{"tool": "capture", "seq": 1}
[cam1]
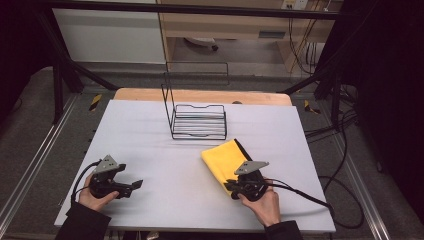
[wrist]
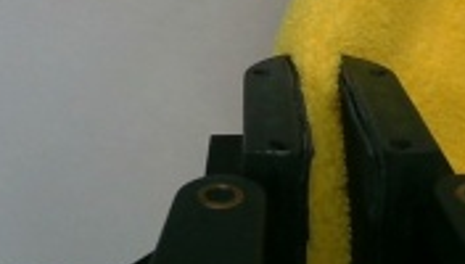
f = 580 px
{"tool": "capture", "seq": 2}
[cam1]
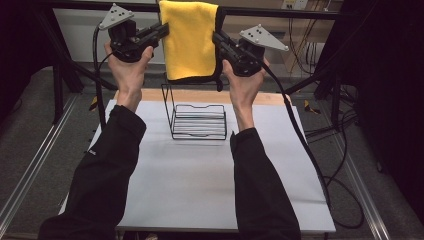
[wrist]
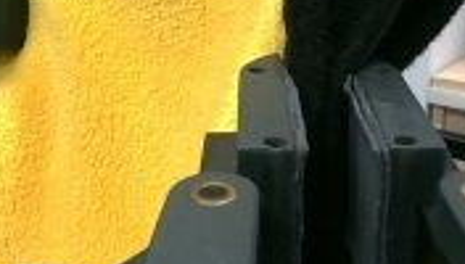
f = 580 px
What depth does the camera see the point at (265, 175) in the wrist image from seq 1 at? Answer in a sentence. The point at (265, 175) in the wrist image from seq 1 appears at a camera distance of 79 millimeters.
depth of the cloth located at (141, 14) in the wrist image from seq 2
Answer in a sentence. The scene depth at the cloth located at (141, 14) in the wrist image from seq 2 is 152 millimeters.
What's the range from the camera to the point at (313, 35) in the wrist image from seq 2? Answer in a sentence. The point at (313, 35) in the wrist image from seq 2 has a depth from the camera of 95 millimeters.
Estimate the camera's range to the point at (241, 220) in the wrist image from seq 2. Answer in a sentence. The distance between the camera and the point at (241, 220) in the wrist image from seq 2 comes out to 66 millimeters.
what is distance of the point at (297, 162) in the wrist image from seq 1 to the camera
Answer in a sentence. The scene depth at the point at (297, 162) in the wrist image from seq 1 is 78 millimeters.
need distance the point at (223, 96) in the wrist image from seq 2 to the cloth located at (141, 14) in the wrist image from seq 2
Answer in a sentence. The segment joining the point at (223, 96) in the wrist image from seq 2 and the cloth located at (141, 14) in the wrist image from seq 2 has a length of 38 millimeters.
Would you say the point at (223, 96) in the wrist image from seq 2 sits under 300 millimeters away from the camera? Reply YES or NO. YES
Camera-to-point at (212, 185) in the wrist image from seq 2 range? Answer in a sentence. From the lens, the point at (212, 185) in the wrist image from seq 2 is about 73 millimeters away.
